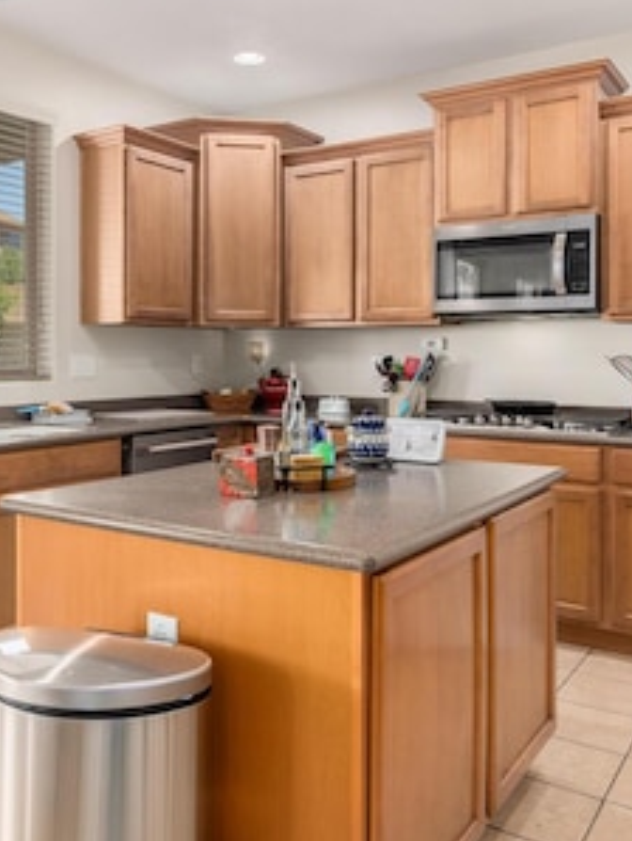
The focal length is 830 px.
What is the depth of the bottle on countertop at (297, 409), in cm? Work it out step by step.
Opposite edges: (294, 365), (296, 453)
Real size ≈ 23.8 cm
Size in the image = √((296 − 294)² + (453 − 365)²) = 88 px
Depth = focal length × real size ÷ size in the image = 830 × 23.8 ÷ 88 = 224.5 cm
